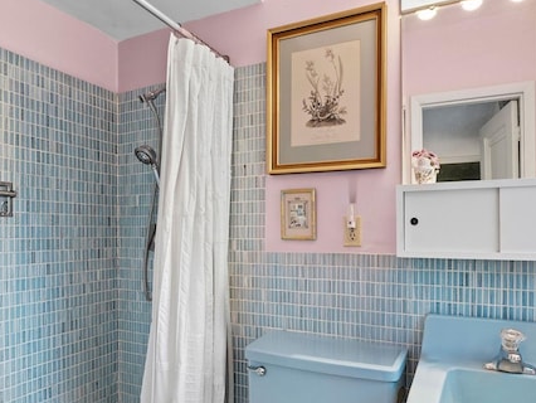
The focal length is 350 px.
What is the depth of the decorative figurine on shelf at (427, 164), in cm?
123.4
